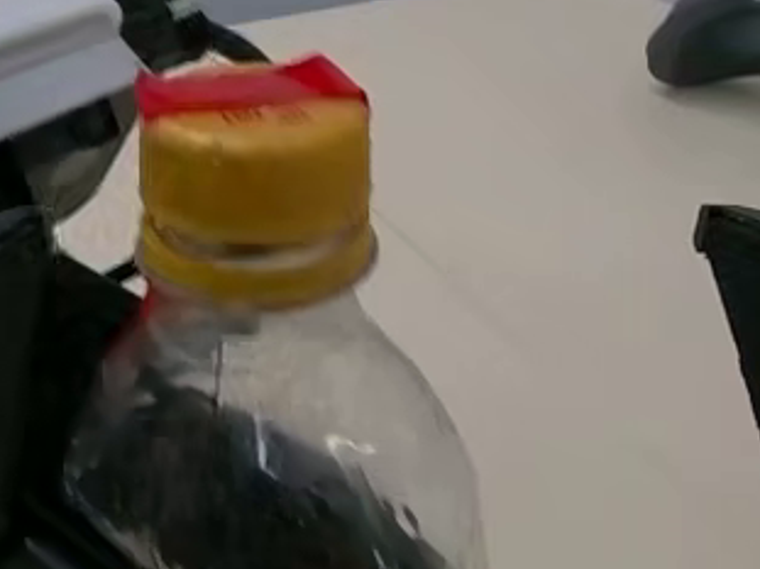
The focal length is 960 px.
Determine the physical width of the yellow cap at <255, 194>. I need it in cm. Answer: 2.5 cm
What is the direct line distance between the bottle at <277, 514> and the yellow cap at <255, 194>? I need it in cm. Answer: 3.9 cm
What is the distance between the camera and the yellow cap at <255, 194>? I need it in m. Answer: 0.100 m
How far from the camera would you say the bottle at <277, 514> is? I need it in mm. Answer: 110 mm
